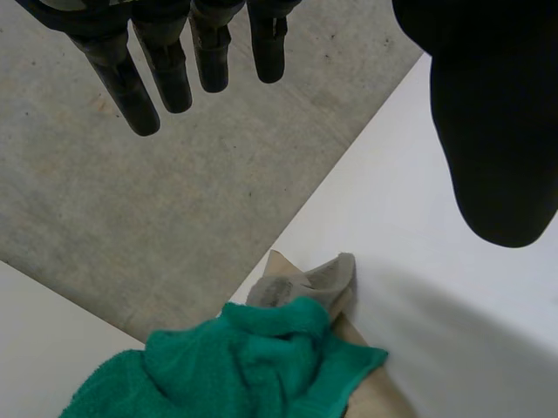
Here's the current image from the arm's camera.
The spot at (300,400): less than 120 mm from camera? True or false?
Answer: False
Find the green towel. Give the pixel, then the depth in mm.
Answer: (244,365), 293 mm
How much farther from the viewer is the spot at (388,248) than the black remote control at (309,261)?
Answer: Not found
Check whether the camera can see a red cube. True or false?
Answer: False
